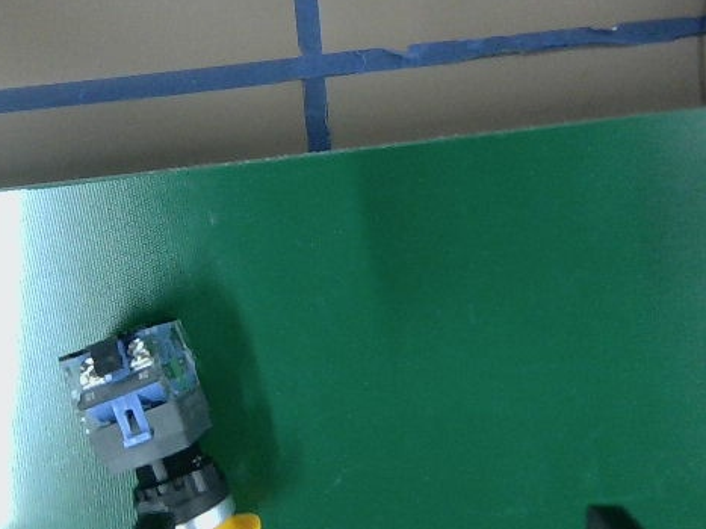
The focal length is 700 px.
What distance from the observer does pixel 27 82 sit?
297mm

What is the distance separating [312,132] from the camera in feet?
0.996

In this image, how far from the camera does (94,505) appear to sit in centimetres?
24.1

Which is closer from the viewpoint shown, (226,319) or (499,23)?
(226,319)

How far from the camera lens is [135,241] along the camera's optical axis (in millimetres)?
235

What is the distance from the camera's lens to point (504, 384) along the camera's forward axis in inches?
9.67

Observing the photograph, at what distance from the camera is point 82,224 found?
23.3 centimetres

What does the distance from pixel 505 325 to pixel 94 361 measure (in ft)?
0.447

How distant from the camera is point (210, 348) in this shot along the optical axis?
0.786ft

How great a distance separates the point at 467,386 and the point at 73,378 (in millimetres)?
131

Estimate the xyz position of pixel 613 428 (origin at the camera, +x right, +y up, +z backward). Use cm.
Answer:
(9.0, -5.7, -24.8)

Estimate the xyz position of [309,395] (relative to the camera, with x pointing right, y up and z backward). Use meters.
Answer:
(-0.015, -0.045, -0.243)

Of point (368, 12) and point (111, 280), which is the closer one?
point (111, 280)

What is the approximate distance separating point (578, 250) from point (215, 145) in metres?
0.156

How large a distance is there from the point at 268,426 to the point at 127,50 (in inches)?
6.75

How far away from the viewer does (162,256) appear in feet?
0.773

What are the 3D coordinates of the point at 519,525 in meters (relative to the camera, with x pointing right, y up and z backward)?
(0.058, -0.091, -0.246)

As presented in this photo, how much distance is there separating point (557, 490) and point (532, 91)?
0.541 feet

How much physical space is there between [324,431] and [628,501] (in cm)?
10.9

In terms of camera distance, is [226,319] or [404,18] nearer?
[226,319]

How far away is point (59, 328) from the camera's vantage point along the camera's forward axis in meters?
0.236
